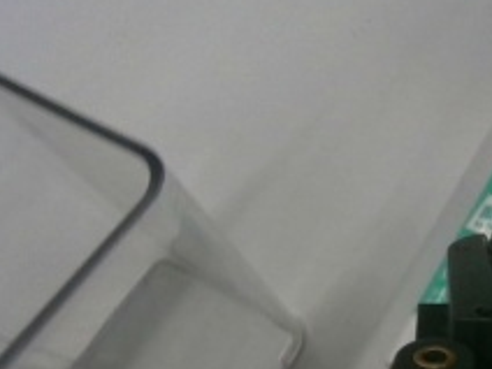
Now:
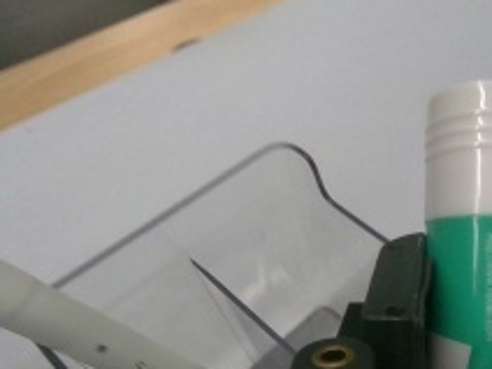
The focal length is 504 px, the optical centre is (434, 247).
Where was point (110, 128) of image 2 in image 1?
out of view
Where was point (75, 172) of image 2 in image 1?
out of view
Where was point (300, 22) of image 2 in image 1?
out of view
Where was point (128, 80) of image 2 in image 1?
out of view
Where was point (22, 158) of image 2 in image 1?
out of view
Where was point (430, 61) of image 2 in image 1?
out of view
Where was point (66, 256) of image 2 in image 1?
out of view
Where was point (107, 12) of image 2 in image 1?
out of view
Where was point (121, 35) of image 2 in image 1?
out of view
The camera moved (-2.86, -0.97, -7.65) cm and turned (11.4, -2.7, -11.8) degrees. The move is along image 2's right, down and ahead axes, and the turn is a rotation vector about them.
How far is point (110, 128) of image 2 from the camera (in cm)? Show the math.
Match in image 1: out of view, so can't triangulate
Depth ≈ 30.4 cm
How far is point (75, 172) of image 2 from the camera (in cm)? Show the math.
Match in image 1: out of view, so can't triangulate
Depth ≈ 28.1 cm
